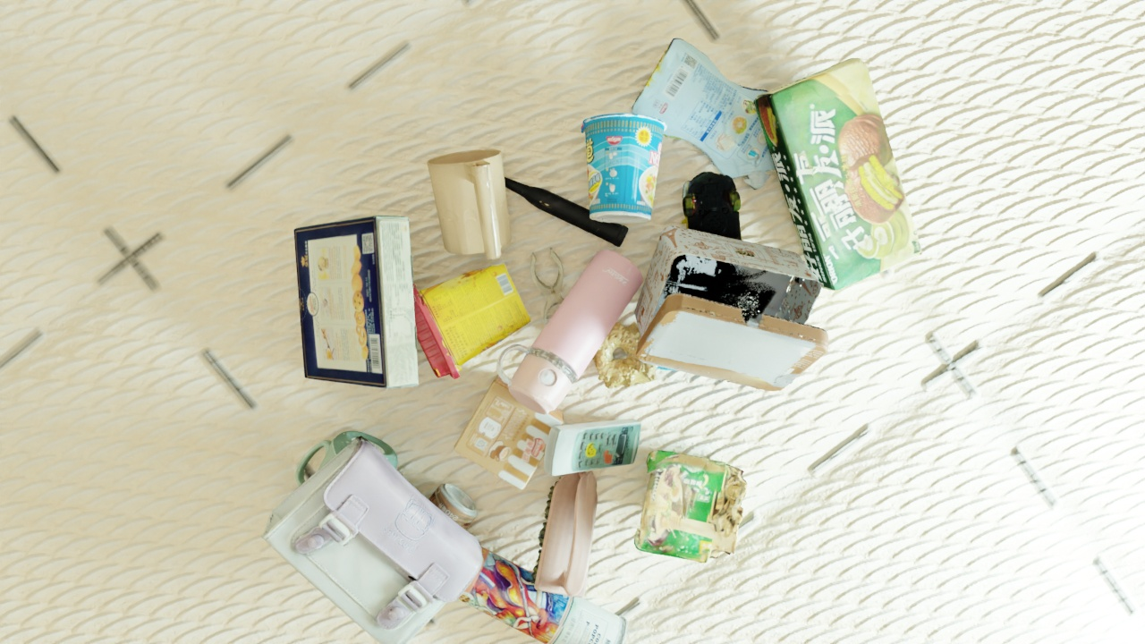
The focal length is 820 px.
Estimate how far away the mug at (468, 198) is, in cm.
91.7
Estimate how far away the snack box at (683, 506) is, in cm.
96.3
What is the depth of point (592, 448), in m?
0.949
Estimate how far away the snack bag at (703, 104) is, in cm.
96.3
